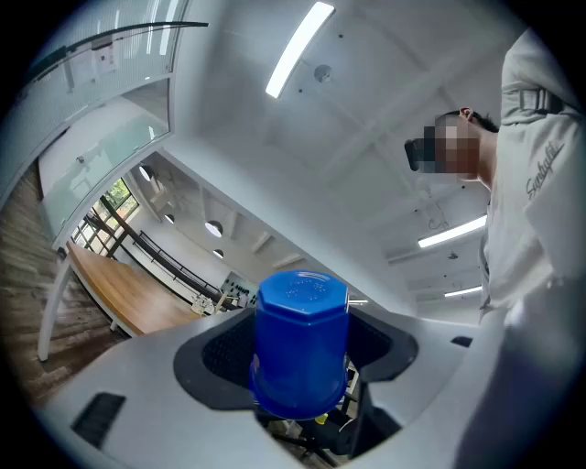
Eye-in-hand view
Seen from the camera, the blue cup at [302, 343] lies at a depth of eight centimetres.
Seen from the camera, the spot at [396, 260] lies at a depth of three hundred eighteen centimetres.
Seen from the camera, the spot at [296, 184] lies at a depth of two hundred sixty centimetres.
